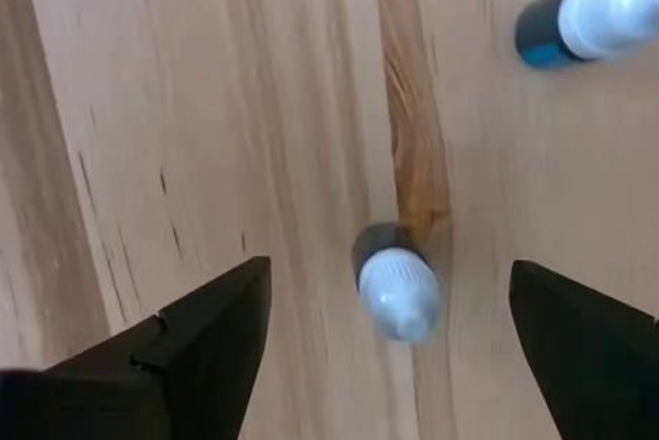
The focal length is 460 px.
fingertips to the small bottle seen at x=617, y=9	73 mm
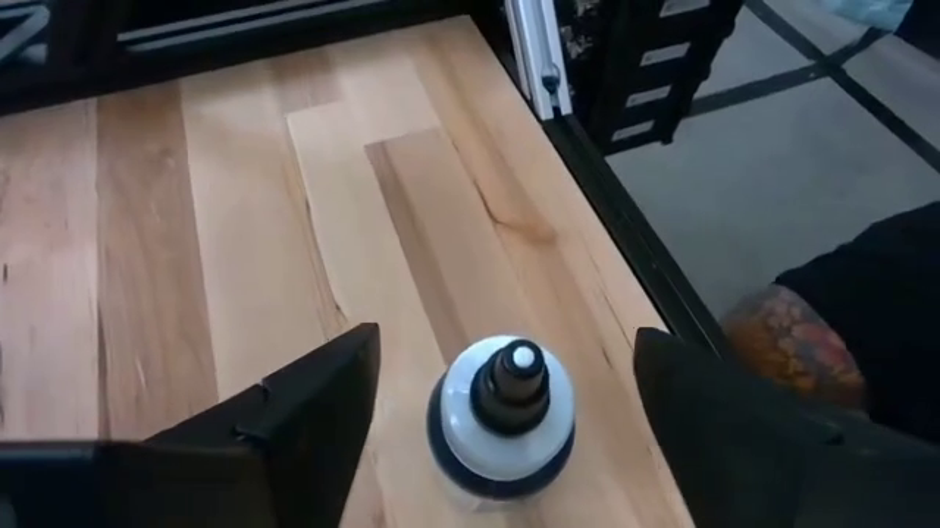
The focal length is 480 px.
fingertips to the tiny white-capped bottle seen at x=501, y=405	26 mm
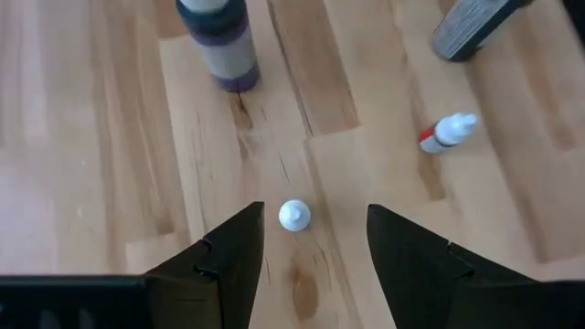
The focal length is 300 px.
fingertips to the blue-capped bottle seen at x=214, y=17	108 mm
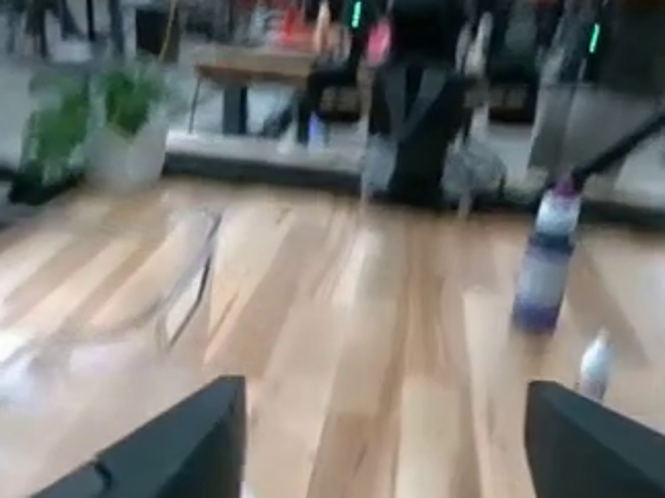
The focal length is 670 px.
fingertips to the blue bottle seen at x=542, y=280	396 mm
